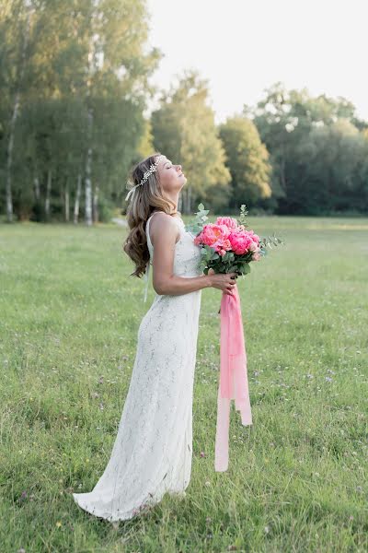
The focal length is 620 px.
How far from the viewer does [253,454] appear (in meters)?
5.14

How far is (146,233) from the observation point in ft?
13.9

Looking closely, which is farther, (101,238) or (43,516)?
(101,238)

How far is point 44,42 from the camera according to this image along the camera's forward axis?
41.8 metres

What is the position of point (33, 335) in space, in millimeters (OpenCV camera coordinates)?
(-2299, 893, 9414)

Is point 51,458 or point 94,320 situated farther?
point 94,320

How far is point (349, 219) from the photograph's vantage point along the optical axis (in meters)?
74.9

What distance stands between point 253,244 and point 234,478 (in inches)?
73.8

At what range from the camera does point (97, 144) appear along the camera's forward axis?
41156mm

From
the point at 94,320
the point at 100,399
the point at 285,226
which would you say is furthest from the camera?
the point at 285,226

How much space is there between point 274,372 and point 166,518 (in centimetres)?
383

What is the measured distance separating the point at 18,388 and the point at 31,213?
42.6 meters

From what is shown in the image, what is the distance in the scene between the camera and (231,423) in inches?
244

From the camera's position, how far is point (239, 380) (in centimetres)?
457

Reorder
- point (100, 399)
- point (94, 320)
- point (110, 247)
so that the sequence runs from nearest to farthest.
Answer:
point (100, 399) < point (94, 320) < point (110, 247)

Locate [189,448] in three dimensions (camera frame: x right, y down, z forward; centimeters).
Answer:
(4, 124, 443)

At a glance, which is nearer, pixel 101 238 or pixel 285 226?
pixel 101 238

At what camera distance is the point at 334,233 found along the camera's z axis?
42594 millimetres

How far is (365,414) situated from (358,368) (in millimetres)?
1785

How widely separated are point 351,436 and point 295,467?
3.54ft

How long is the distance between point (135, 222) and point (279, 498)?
2.22 metres

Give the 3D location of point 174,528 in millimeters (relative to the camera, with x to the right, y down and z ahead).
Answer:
(-64, 1656, 4055)

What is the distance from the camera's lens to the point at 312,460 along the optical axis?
17.0 ft
